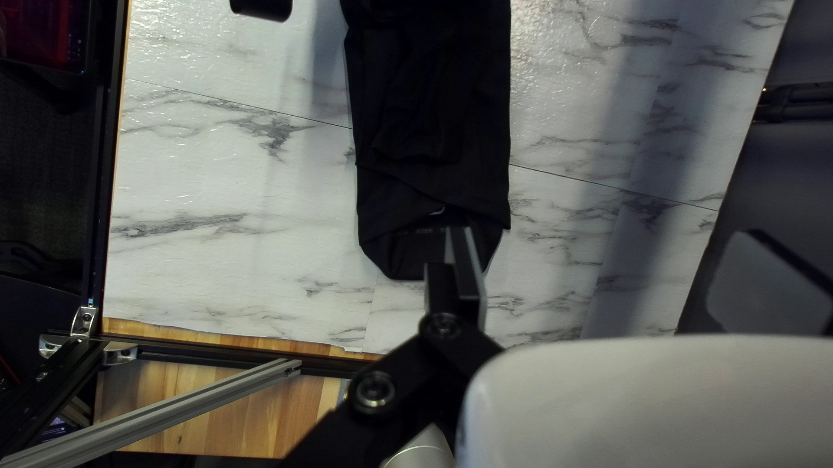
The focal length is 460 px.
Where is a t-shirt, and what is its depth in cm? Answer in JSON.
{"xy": [433, 105], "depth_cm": 50.0}
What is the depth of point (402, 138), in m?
0.50
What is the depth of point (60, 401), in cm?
42.0
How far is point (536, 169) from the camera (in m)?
0.58
